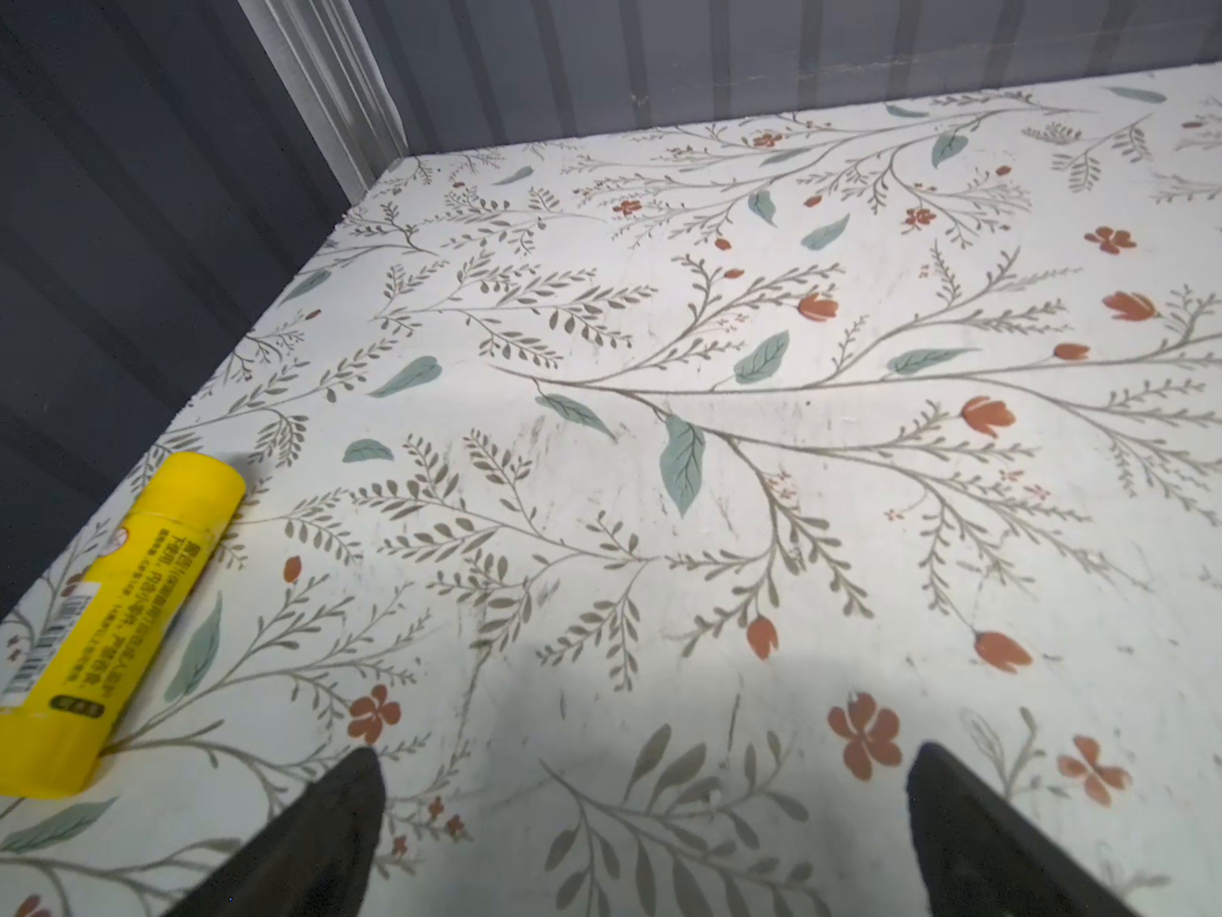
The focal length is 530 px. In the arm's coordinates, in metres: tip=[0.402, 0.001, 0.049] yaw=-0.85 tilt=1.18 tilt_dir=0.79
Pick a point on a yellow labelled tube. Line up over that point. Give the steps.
Yellow labelled tube: at (108, 622)
Where the gripper would land: (664, 817)
Gap right in the image ≈ -0.157 m
Gap up in the image ≈ 0.046 m
Image right, in the arm's axes = (cos(yaw), sin(yaw)) = (cos(-0.85), sin(-0.85)) = (0.660, -0.751)
Image up, in the arm's axes = (-sin(yaw), cos(yaw)) = (0.751, 0.660)
Move = gap right × image right + gap up × image up = -0.157 × (0.660, -0.751) + 0.046 × (0.751, 0.660) = (-0.069, 0.148) m
Target = tip + move = (0.402, 0.001) + (-0.069, 0.148) = (0.333, 0.149) m
Distance to move = √((-0.069)² + 0.148²) = 0.163 m
Lined up to begin with (within 0.02 m)? 0.163 ≥ 0.02, so no
